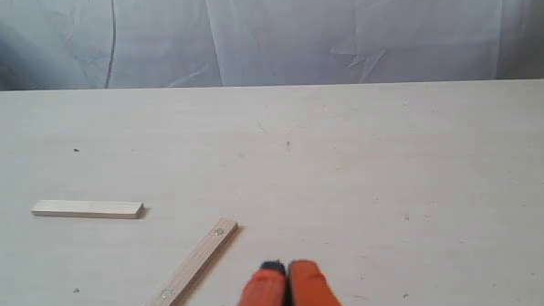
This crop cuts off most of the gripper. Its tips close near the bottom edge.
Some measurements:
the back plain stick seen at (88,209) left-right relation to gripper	left
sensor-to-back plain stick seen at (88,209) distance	447 mm
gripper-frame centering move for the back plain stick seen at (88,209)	left by 196 mm, down by 118 mm
